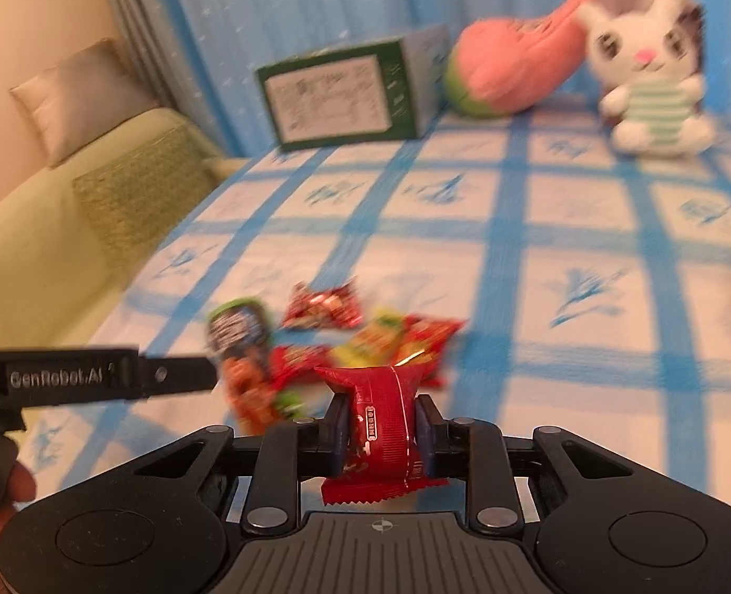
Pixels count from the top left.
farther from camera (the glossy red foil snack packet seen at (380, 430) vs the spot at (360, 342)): The spot at (360, 342).
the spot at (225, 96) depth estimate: 1129 millimeters.
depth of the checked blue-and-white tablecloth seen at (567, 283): 230 millimeters.
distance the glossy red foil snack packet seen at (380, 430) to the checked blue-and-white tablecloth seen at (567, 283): 173 millimeters.
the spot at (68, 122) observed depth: 901 millimeters.
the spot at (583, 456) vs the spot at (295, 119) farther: The spot at (295, 119).
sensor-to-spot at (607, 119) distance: 392 millimeters.
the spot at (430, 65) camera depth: 450 millimeters.
